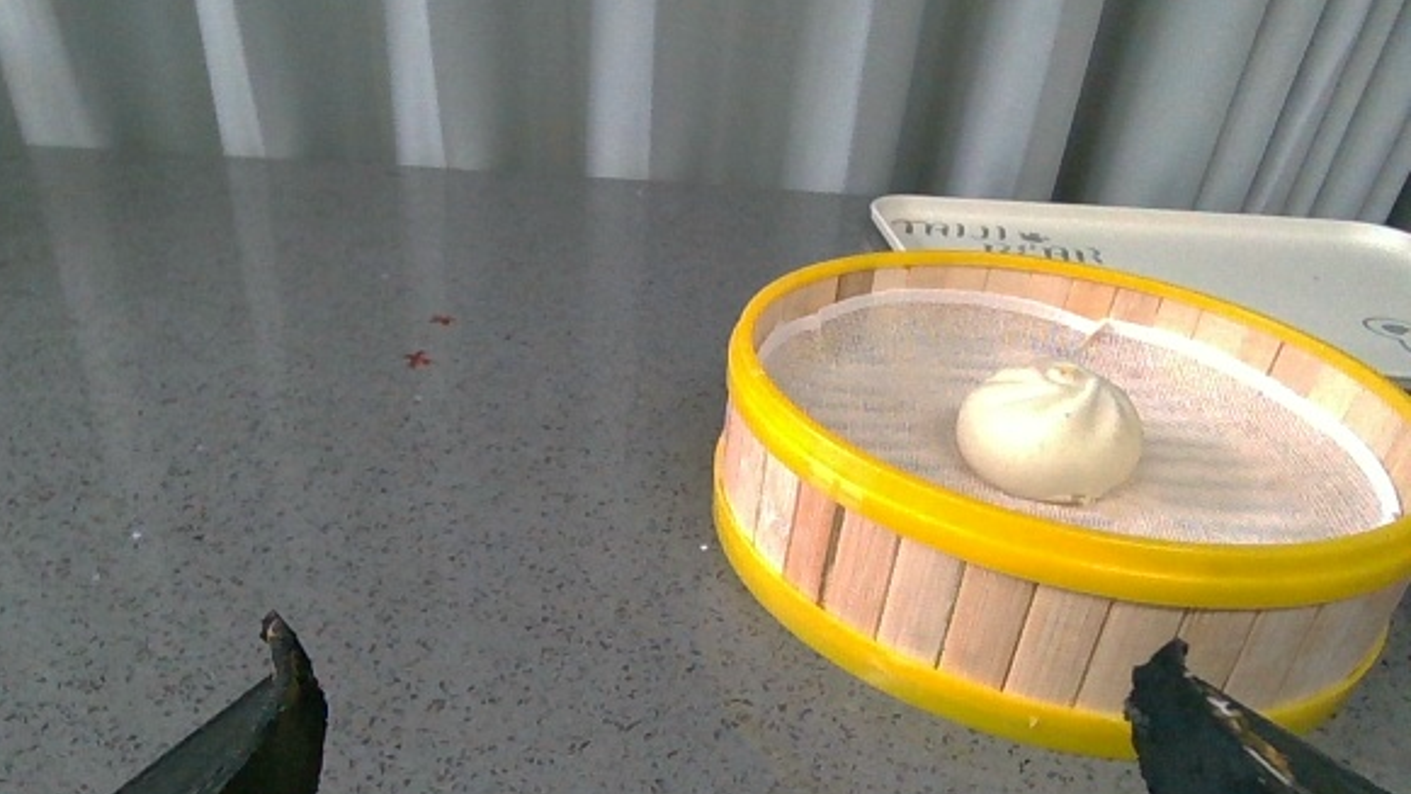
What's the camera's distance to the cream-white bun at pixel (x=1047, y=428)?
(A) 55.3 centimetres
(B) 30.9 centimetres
B
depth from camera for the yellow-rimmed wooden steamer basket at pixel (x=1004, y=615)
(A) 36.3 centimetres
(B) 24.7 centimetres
B
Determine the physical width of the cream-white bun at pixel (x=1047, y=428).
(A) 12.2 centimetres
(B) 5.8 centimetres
B
